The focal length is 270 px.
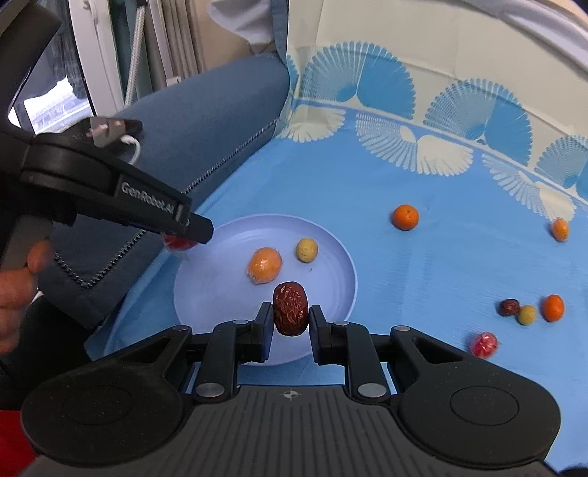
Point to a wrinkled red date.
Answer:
(290, 308)

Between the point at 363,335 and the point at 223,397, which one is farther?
the point at 363,335

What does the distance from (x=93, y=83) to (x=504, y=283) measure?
1.334 m

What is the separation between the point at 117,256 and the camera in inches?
11.20

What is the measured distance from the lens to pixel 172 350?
73 mm

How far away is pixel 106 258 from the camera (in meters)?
0.271

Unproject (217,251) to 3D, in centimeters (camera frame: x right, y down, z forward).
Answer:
(-9.6, 0.7, 34.4)

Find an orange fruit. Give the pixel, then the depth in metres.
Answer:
[264,264], 0.302 metres

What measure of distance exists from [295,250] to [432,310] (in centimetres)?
18.5

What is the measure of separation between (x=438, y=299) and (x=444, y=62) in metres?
0.506

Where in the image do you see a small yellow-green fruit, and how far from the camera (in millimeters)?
[307, 250], 327 millimeters

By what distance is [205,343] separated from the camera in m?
0.087

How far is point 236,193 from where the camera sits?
429 millimetres

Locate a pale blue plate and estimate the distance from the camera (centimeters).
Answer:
(206, 294), 30.5 centimeters

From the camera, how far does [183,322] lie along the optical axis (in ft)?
0.847

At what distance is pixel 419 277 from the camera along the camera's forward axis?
321mm

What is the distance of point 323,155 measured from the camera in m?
0.517

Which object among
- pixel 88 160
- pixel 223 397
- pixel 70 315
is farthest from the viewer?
pixel 70 315

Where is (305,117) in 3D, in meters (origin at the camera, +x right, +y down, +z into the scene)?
(0.030, -0.307, 0.604)

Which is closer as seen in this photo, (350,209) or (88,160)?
(88,160)

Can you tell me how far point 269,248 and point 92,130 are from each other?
301mm
